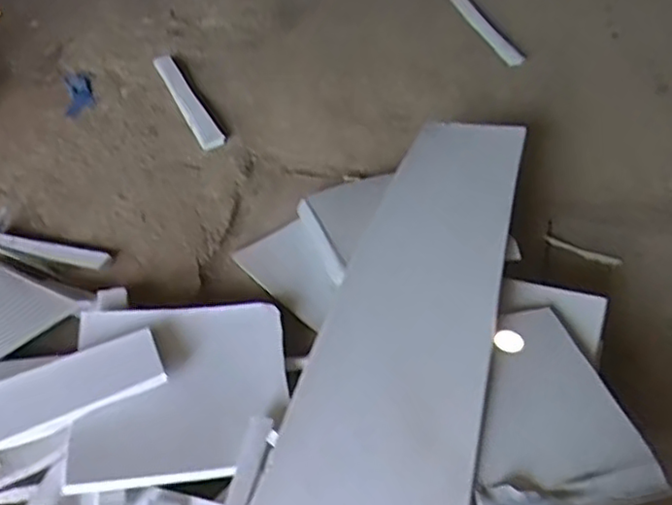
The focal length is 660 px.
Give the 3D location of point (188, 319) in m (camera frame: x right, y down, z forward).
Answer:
(-0.161, 0.074, 0.724)

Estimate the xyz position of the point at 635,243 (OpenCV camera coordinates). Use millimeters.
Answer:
(390, -12, 859)

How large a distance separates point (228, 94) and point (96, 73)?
263mm

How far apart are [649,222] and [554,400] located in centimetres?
39.9

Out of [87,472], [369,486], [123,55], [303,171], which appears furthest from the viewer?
[123,55]

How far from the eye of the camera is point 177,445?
25.34 inches

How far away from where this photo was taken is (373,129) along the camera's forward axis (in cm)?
106.4

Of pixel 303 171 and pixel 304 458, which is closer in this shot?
pixel 304 458

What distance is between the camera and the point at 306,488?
540 millimetres

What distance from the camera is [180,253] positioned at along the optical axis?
2.862 ft

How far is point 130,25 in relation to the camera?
1301 mm

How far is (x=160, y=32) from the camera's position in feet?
4.213

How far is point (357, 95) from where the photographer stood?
1.132 meters

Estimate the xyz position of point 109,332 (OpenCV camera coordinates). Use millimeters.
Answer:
(-245, 87, 714)

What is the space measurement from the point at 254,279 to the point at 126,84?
536 mm

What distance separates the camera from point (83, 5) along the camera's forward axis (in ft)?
4.456

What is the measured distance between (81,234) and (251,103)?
366 millimetres

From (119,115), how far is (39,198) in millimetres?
215

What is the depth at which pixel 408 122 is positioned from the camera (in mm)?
1032

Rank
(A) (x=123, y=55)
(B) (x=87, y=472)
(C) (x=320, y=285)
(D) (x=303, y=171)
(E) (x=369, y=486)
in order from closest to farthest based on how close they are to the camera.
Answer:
(E) (x=369, y=486)
(B) (x=87, y=472)
(C) (x=320, y=285)
(D) (x=303, y=171)
(A) (x=123, y=55)

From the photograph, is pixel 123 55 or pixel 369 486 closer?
pixel 369 486

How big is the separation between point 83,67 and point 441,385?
946 mm
